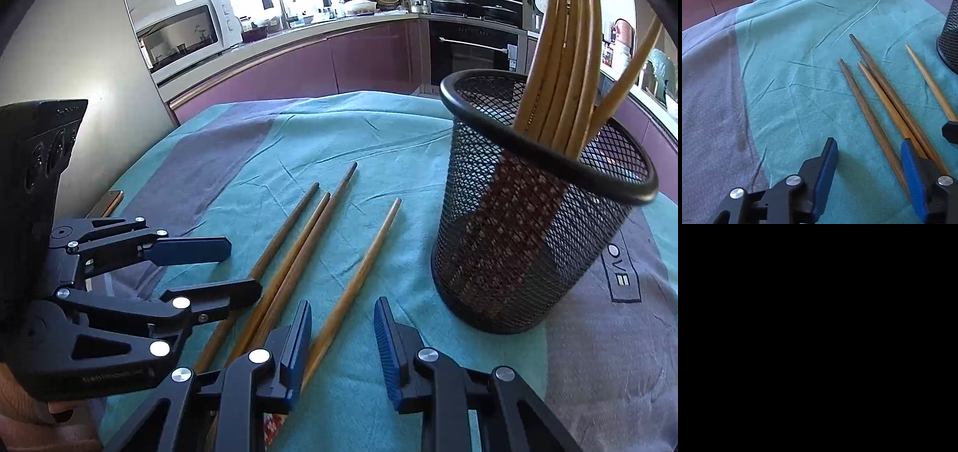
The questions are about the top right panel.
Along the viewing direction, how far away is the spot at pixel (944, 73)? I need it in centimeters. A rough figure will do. 15 centimeters
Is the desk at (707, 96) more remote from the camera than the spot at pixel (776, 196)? Yes
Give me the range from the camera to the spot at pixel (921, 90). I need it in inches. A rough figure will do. 6 inches
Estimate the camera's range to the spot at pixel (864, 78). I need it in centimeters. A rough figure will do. 16 centimeters
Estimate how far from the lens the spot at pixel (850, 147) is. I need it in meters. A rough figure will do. 0.13 meters
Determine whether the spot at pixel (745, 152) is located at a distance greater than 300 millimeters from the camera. No
